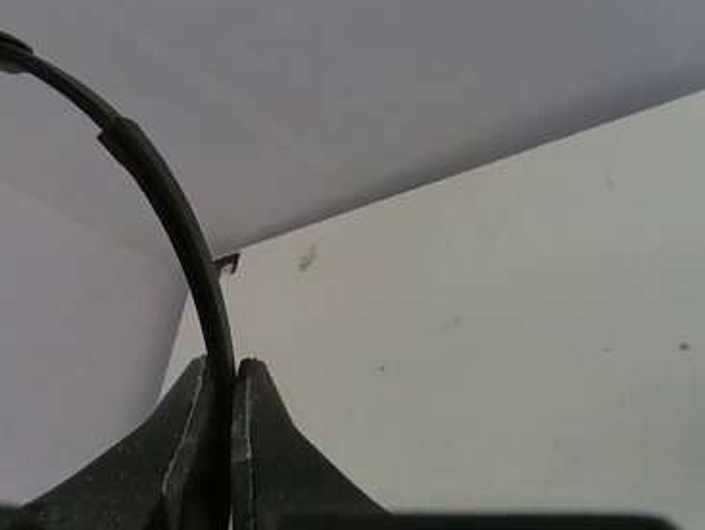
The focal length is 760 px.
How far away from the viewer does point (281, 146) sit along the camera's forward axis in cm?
82.3

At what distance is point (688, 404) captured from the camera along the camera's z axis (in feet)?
1.738

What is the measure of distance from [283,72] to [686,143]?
348 millimetres

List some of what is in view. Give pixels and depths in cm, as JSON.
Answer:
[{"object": "thin headband", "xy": [162, 189], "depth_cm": 12.2}]

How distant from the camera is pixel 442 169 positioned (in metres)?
0.815

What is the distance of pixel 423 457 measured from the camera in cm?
66.4

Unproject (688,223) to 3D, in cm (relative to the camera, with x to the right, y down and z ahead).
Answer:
(24.7, -3.0, 59.1)

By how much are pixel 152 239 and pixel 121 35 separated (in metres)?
0.405

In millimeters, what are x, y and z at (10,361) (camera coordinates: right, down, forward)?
(-440, 124, 920)

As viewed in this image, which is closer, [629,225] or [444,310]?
[629,225]

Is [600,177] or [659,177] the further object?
[600,177]

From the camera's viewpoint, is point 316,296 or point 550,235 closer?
point 550,235

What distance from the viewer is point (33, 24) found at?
2.287ft

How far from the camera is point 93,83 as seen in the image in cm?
76.6

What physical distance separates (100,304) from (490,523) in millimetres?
1060

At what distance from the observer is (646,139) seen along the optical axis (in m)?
0.651

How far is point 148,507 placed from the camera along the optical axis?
0.074 meters

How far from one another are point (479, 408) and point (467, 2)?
1.073 ft
